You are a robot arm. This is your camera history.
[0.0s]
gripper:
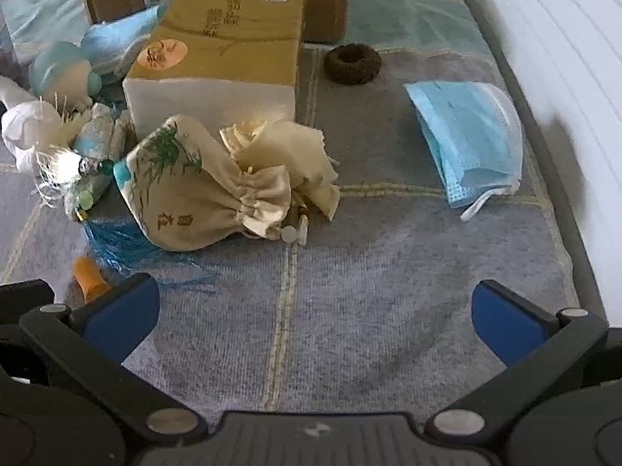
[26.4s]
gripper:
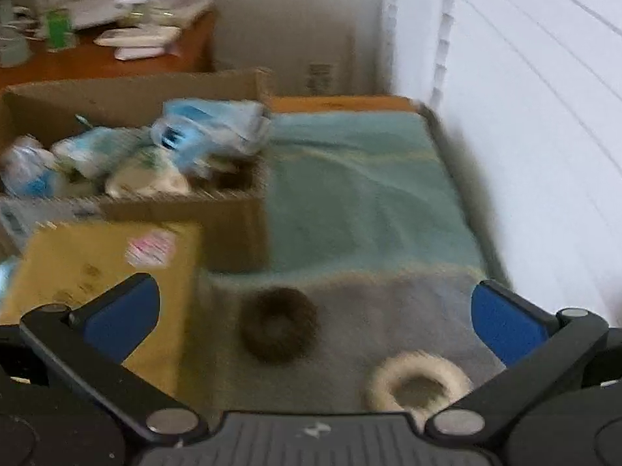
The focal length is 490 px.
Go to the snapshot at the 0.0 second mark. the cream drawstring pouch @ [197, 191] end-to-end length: 8.2 cm.
